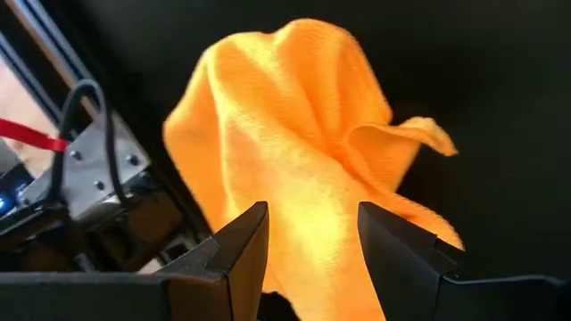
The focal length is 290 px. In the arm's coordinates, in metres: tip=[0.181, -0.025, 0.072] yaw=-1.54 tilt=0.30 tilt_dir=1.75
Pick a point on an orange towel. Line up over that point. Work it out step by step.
Orange towel: pixel (303, 125)
Spot straight below the gripper: (332, 172)
Gap right in the picture ≈ -0.018 m
Gap up in the picture ≈ 0.020 m
Picture right, in the arm's axes = (cos(yaw), sin(yaw)) = (cos(-1.54), sin(-1.54)) = (0.031, -1.000)
Picture up, in the arm's axes = (-sin(yaw), cos(yaw)) = (1.000, 0.031)
Move = gap right × picture right + gap up × picture up = -0.018 × (0.031, -1.000) + 0.020 × (1.000, 0.031) = (0.019, 0.019) m
Goal = tip + move = (0.181, -0.025) + (0.019, 0.019) = (0.200, -0.006) m
Length of the move = √(0.019² + 0.019²) = 0.027 m
Lined up before the move (within 0.02 m)? 0.027 ≥ 0.02, so no
